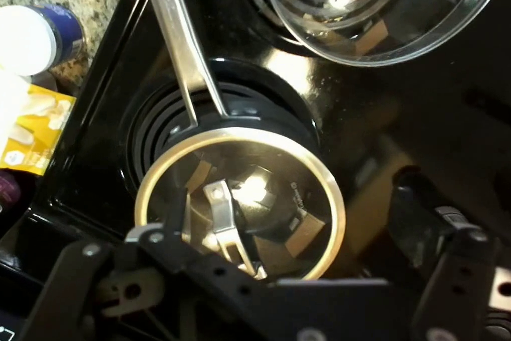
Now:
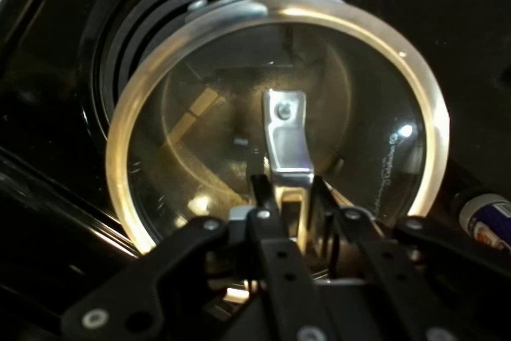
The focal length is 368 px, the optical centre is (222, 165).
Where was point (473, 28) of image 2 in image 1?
[390, 90]
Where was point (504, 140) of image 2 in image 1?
[443, 164]
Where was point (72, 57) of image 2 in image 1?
[113, 148]
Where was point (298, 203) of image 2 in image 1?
[235, 245]
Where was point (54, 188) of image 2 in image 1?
[113, 234]
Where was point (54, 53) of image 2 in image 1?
[102, 148]
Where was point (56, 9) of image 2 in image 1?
[100, 121]
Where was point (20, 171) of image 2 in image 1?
[89, 225]
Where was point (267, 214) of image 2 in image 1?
moved
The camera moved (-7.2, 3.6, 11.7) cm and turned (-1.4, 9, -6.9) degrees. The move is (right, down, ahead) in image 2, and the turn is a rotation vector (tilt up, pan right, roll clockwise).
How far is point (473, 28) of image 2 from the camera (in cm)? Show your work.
In image 1: (390, 90)
Lens distortion: small
With the camera's turn undone = (390, 90) rotated by (1.4, -9, 6.9) degrees = (333, 102)
Disparity in x = 333 - 473 = -140 px
Pixels from centre = 333 - 222 = 111 px
Depth = (focal length * move right - pixels from centre * move ahead) / disparity = (368 * (-7.2) - 111 * 11.7) / (-140) = (-2649.6 - 1298.7) / (-140) = -3948.3 / (-140) = 28.2 cm
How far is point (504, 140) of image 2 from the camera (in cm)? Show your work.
In image 1: (443, 164)
Lens distortion: small
With the camera's turn undone = (443, 164) rotated by (1.4, -9, 6.9) degrees = (370, 177)
Disparity in x = 370 - 504 = -134 px
Pixels from centre = 370 - 222 = 148 px
Depth = (focal length * move right - pixels from centre * move ahead) / disparity = (368 * (-7.2) - 148 * 11.7) / (-134) = (-2649.6 - 1731.6) / (-134) = -4381.2 / (-134) = 32.7 cm
